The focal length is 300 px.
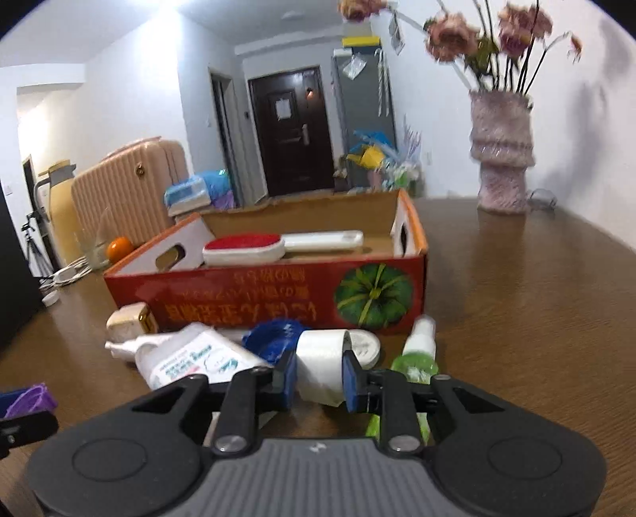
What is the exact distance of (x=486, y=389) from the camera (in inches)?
6.47

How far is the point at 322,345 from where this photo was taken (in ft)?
0.456

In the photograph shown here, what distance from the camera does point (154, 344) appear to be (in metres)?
0.195

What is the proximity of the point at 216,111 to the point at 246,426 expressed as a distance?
13.091ft

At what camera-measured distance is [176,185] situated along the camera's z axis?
1.716 ft

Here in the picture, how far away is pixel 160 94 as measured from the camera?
2.107 m

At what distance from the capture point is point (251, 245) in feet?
1.262

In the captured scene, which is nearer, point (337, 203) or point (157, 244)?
point (157, 244)

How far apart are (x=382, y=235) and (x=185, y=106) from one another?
112.02 inches

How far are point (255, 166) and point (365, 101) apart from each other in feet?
7.834

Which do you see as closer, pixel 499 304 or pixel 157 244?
pixel 499 304

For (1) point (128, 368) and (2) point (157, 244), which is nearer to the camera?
(1) point (128, 368)

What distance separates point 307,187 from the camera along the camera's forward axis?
4709 millimetres

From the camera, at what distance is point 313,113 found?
4.092 meters

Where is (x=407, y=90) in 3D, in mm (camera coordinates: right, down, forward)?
(670, -1490, 1812)

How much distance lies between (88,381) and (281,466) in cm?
28.6

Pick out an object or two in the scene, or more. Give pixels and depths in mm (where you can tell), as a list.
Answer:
- green spray bottle (417, 358)
- white labelled bottle (190, 358): 171 mm
- red cardboard box (270, 294): 231 mm
- red-and-white lint brush (242, 247): 386 mm
- white cylinder-shaped container (318, 356): 135 mm
- blue cap (274, 338): 228 mm

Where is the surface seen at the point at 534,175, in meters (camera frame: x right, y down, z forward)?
(0.576, -0.300, 0.597)
